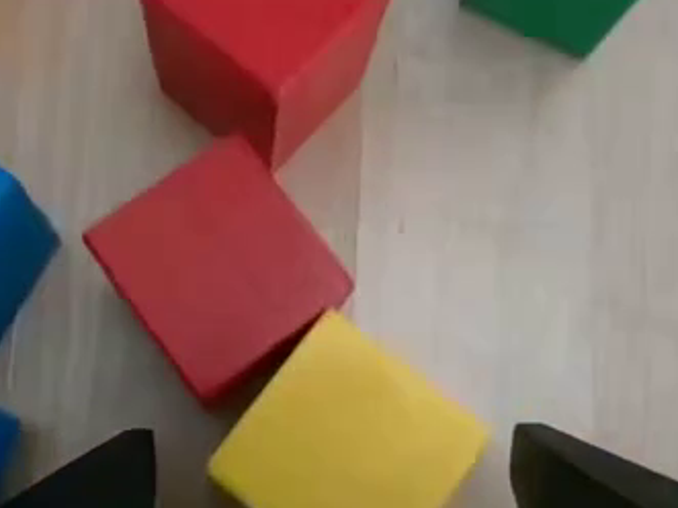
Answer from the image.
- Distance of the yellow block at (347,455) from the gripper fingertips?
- 1.8 centimeters
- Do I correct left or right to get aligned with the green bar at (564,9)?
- Right
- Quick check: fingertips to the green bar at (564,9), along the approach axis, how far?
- 4.6 centimeters
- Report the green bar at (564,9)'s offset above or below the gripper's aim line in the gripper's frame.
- 7.1 centimeters up
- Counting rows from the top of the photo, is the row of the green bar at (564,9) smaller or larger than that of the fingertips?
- Smaller
